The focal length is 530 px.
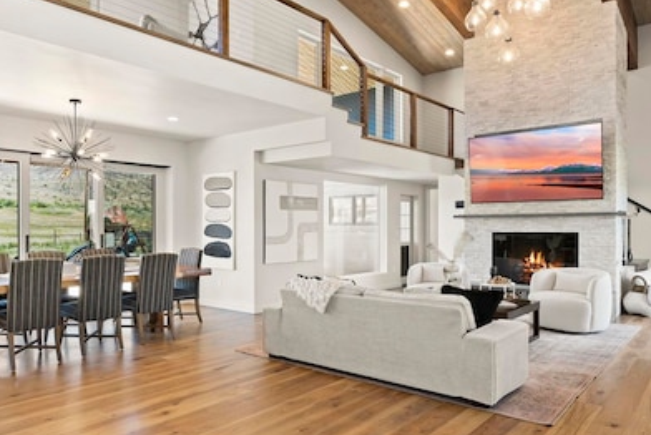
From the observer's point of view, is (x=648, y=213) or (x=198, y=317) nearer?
(x=198, y=317)

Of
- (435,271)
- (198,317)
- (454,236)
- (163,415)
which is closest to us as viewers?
(163,415)

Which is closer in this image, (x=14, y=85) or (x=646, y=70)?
(x=14, y=85)

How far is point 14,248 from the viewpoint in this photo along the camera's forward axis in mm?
6466

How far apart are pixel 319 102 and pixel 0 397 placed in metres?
4.52

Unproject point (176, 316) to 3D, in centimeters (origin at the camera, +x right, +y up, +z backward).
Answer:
(-199, -131, -700)

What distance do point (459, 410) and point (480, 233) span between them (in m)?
5.16

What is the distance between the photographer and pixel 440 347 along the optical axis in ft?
12.9

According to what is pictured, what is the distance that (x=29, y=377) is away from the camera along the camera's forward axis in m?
4.26

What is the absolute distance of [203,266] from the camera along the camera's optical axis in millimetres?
8039

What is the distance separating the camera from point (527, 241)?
27.1 feet

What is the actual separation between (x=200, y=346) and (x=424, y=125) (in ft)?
20.1

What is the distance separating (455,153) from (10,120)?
7515mm

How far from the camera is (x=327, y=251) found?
32.4 ft

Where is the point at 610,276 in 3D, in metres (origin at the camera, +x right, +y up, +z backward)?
(3.71, -0.76, -7.32)

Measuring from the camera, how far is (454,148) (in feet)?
33.8

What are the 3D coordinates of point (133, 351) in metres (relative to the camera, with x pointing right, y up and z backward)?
(-1.91, -1.32, -5.20)

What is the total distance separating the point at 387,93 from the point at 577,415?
6.57 m

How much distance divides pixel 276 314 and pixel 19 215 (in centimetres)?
391

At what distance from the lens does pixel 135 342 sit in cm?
554

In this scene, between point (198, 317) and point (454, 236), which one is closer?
point (198, 317)

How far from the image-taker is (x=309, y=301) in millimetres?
4549

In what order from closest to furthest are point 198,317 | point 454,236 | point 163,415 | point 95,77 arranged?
1. point 163,415
2. point 95,77
3. point 198,317
4. point 454,236
